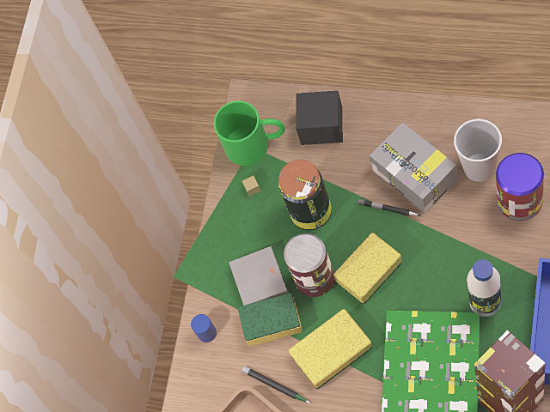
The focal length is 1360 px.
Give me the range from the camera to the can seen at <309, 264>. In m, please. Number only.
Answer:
2.11
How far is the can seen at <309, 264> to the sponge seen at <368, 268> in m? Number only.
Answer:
0.12
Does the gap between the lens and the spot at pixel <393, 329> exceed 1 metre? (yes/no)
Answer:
Yes
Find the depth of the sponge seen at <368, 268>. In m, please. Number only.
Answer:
2.18
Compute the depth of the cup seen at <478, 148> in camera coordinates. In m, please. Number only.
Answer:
2.25
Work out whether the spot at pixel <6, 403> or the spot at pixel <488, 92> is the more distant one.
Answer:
spot at pixel <488, 92>
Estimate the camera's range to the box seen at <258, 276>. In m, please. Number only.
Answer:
2.22
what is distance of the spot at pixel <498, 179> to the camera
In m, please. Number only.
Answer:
2.13
